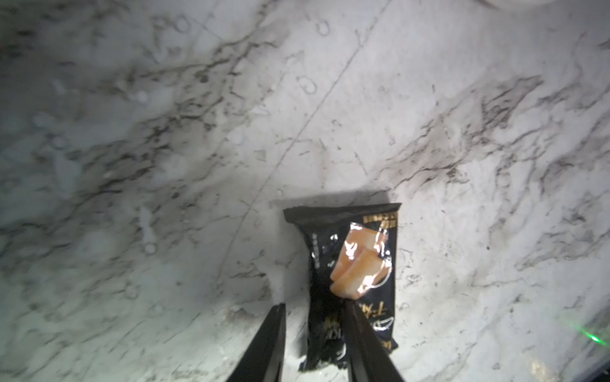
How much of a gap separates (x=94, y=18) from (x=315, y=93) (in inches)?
2.97

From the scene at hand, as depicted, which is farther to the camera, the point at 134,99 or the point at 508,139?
the point at 508,139

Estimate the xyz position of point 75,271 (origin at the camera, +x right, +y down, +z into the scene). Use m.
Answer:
(-0.091, 0.028, 0.082)

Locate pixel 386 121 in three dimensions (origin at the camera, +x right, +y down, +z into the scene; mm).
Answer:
(33, -30, 94)

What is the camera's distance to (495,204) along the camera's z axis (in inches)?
4.53

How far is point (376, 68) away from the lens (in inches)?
3.50

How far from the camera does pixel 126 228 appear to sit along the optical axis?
83mm

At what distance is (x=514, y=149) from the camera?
11.0 centimetres

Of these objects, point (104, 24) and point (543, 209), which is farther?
point (543, 209)

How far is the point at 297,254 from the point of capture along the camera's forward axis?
0.098 metres

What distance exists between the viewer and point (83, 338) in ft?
0.286

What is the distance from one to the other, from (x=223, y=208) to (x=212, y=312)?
1.80 inches

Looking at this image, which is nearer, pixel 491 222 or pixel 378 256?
pixel 378 256

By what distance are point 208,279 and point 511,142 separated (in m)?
0.160

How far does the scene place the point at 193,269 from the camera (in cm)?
9.0

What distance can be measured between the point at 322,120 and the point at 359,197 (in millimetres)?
36

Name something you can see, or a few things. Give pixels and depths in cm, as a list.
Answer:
- black packet [355, 258]: 8.8 cm

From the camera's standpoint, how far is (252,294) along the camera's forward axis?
9.8cm
